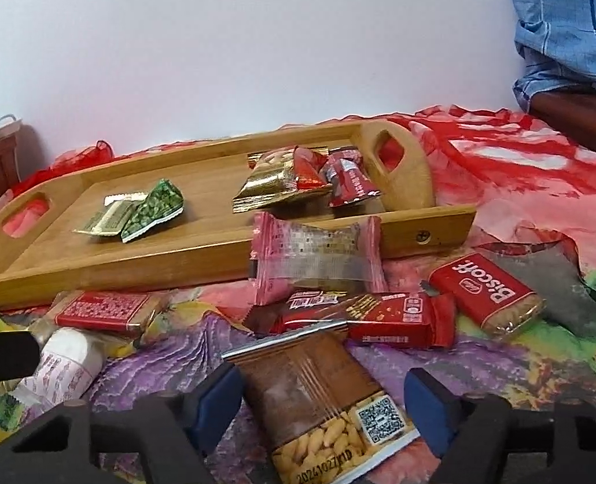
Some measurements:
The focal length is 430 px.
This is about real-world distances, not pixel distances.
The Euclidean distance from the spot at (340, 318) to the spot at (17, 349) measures 13.5 cm.
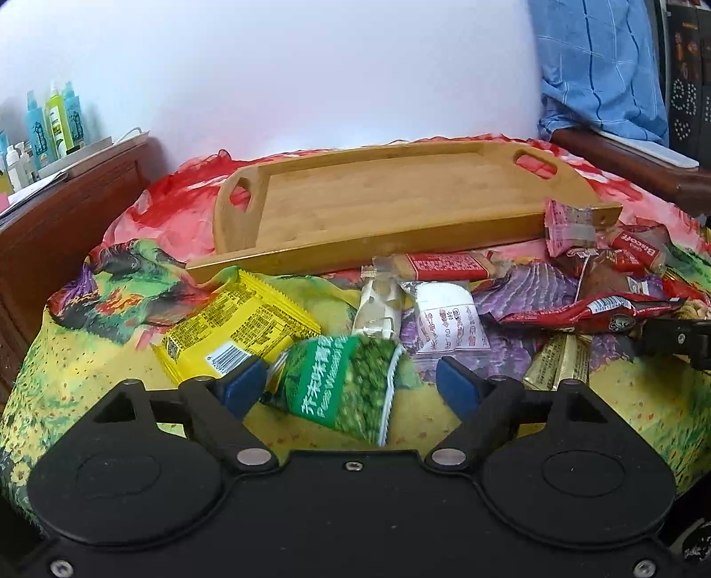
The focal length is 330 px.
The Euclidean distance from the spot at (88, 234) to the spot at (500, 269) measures 53.2 cm.
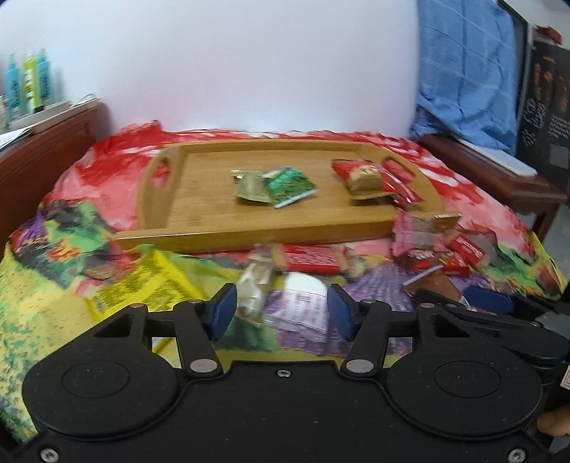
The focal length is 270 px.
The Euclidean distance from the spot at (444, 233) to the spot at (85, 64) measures 90.6 cm.
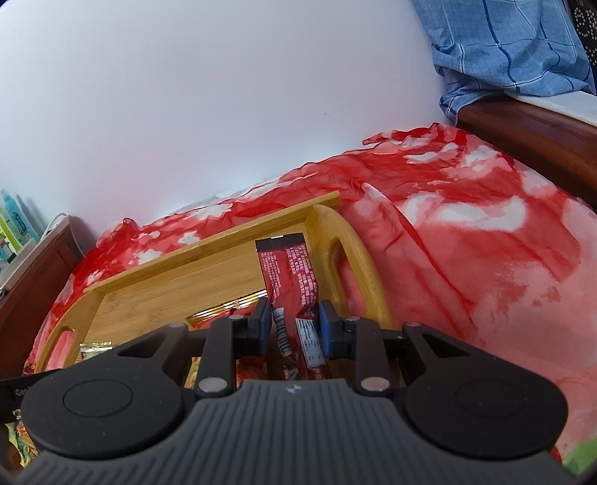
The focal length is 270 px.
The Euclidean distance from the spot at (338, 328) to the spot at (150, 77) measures 57.3 cm.
